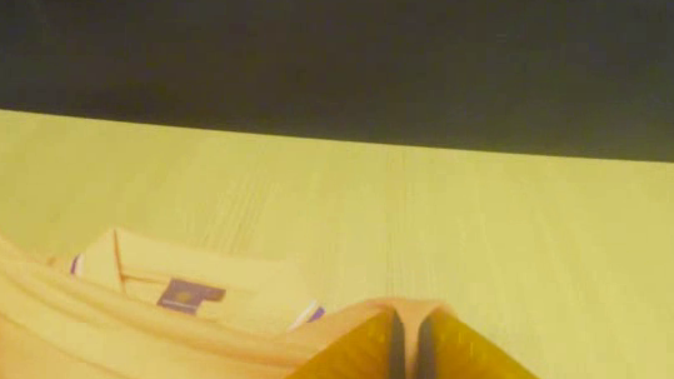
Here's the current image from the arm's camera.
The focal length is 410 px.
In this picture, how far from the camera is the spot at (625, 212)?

29.0 centimeters

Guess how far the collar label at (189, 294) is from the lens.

23.7 centimeters

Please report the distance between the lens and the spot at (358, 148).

36.7 centimeters

